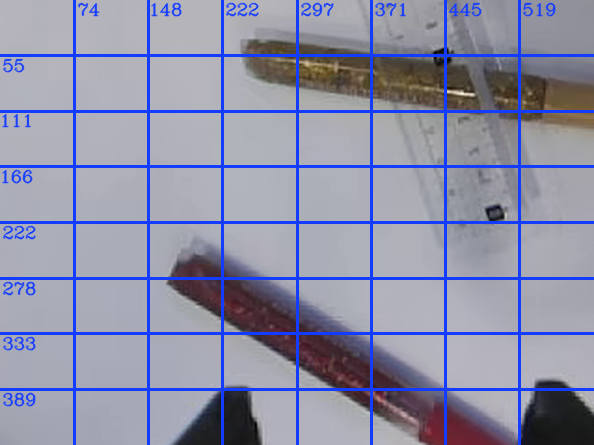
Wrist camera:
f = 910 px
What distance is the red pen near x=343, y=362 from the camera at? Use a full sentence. Along the camera's viewing axis, the red pen near x=343, y=362 is 29.6 cm out.
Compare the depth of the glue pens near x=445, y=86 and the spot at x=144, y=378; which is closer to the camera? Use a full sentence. Of the glue pens near x=445, y=86 and the spot at x=144, y=378, the lower depth value goes to the glue pens near x=445, y=86.
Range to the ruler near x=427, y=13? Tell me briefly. The ruler near x=427, y=13 sits 28.9 cm from the camera.
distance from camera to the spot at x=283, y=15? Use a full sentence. The camera's distance to the spot at x=283, y=15 comes out to 30.3 cm.
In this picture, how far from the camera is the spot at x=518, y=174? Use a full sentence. As far as I can tell, the spot at x=518, y=174 is 28.4 cm from the camera.
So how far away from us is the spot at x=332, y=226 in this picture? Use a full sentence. The spot at x=332, y=226 lies at roughly 30.4 cm from the camera.
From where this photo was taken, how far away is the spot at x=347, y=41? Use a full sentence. Measured from the camera, the spot at x=347, y=41 is 29.7 cm away.
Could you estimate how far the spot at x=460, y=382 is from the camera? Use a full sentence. The camera sees the spot at x=460, y=382 at a depth of 29.5 cm.
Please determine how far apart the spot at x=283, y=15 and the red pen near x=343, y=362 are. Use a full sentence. The spot at x=283, y=15 and the red pen near x=343, y=362 are 11.5 cm apart.
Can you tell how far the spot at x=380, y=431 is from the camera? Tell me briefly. The scene depth at the spot at x=380, y=431 is 30.4 cm.
